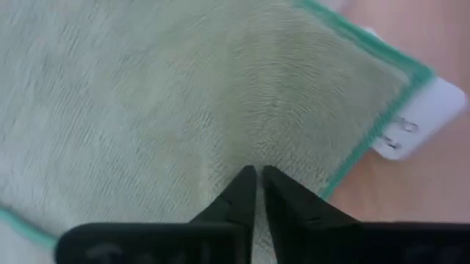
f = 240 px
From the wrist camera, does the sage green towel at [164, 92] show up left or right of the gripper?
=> Left, I think.
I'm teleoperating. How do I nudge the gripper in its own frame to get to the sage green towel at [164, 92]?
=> You'd move 1.7 inches left, 1.4 inches up and 0.6 inches forward.
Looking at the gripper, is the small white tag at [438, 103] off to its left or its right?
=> Looks like right.
